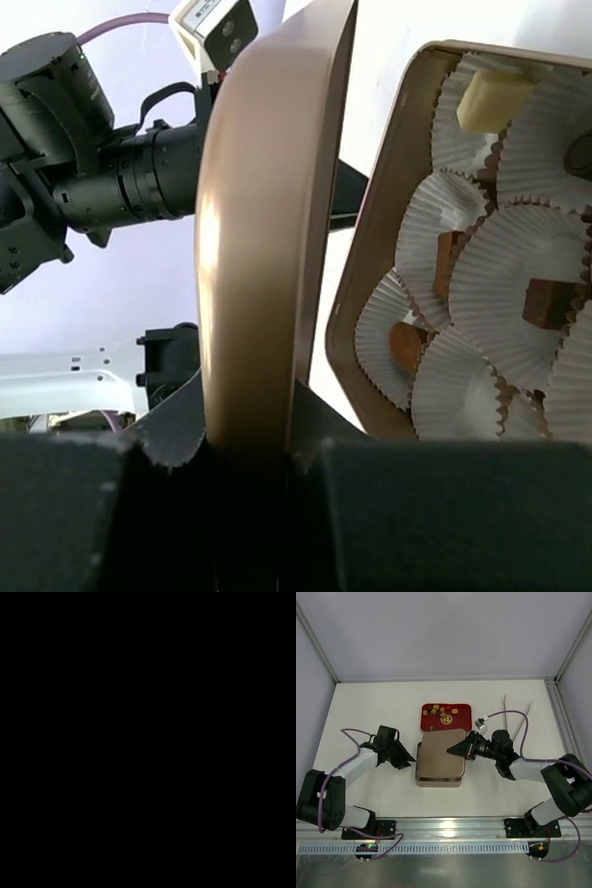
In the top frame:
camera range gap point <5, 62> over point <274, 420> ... 18.6 centimeters
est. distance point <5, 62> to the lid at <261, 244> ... 28.0 centimeters
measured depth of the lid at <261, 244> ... 6.0 centimeters
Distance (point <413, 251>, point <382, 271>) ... 2.3 centimeters
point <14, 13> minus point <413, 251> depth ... 27.8 centimeters
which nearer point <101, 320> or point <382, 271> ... Point <382, 271>
